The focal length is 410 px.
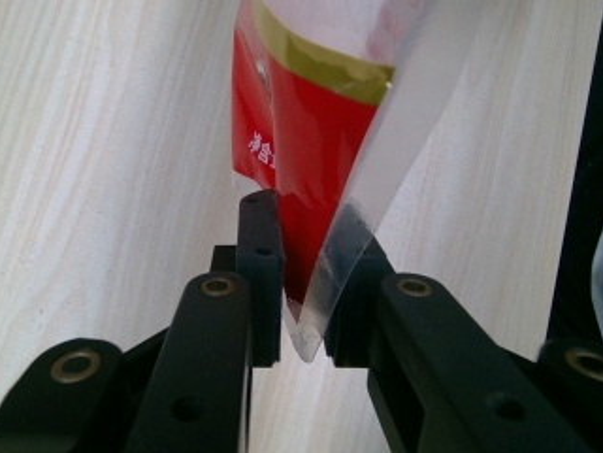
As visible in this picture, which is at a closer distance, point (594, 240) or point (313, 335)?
point (313, 335)

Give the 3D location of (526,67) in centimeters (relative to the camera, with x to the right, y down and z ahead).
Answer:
(12.6, -9.0, 24.0)

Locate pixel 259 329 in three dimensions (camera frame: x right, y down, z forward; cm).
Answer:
(-0.9, 2.1, 8.5)

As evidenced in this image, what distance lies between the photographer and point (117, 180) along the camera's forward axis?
207 millimetres

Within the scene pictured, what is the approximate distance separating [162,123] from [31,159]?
7.2 cm

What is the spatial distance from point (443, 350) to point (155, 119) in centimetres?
19.6

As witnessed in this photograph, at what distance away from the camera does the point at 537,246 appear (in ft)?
0.745

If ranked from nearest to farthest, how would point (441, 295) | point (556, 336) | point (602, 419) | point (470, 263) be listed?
point (602, 419) → point (441, 295) → point (470, 263) → point (556, 336)

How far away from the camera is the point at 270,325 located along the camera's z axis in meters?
0.085

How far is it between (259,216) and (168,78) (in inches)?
5.99

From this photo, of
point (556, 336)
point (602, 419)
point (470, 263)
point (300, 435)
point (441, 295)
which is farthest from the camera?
point (556, 336)

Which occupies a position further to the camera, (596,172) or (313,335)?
(596,172)

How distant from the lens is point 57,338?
0.194 m

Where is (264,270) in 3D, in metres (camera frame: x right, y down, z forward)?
(-0.008, 0.009, 0.084)

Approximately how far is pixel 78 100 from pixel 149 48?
0.159ft

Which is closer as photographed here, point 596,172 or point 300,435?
point 300,435

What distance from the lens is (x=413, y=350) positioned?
64 mm

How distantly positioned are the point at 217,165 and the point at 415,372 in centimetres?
17.2

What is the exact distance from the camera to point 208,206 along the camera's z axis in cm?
21.1

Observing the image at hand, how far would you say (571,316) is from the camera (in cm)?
30.7

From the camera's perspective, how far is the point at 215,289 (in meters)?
0.078

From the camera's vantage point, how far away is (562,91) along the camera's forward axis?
24.1 cm

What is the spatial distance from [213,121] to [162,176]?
40 mm
